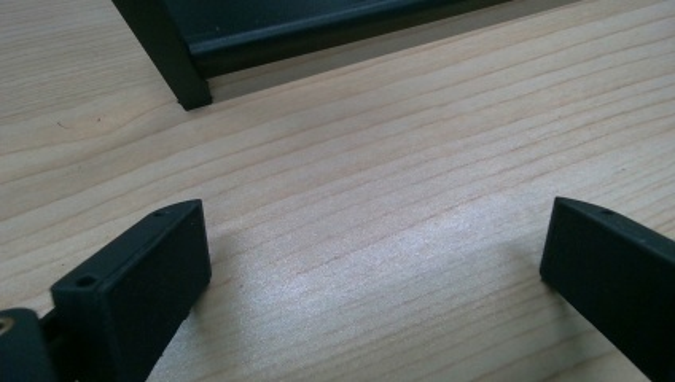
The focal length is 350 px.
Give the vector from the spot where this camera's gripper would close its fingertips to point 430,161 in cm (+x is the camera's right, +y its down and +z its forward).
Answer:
(1.2, -1.4, -3.5)

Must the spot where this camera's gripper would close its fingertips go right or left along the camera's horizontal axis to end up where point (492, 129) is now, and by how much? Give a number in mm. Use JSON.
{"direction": "right", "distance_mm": 27}

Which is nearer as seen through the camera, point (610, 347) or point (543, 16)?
point (610, 347)

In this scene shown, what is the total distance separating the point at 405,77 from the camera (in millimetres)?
90

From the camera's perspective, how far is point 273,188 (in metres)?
0.076

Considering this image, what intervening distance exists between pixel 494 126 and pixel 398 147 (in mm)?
24

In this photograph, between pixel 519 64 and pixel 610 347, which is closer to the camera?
pixel 610 347

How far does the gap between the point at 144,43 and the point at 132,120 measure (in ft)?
0.081

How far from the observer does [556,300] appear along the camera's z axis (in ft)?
0.213

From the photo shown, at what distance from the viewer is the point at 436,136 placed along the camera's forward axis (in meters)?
0.082

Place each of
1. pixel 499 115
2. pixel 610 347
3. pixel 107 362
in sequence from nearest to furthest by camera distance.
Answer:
pixel 107 362
pixel 610 347
pixel 499 115

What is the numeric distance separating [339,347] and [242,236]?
29 millimetres

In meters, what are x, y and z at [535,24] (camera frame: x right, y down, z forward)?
(0.057, -0.048, 0.098)

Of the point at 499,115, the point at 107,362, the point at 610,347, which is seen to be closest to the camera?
the point at 107,362

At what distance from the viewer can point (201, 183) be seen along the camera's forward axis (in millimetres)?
77

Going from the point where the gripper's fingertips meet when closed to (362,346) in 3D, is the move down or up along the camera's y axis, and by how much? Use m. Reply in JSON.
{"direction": "down", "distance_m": 0.020}

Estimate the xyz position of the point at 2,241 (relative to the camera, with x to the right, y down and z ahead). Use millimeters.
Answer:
(-69, 10, 71)

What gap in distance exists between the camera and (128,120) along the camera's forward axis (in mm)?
85

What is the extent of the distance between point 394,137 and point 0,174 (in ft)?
0.296

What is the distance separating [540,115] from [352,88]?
1.84 inches

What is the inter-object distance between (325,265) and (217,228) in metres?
0.024

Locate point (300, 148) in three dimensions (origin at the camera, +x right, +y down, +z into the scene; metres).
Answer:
(-0.009, -0.010, 0.080)

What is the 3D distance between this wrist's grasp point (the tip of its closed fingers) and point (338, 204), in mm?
41

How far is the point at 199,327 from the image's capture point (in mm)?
63

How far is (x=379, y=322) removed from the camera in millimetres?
64

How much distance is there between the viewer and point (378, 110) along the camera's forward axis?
85mm

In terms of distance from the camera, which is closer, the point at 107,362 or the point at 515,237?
the point at 107,362
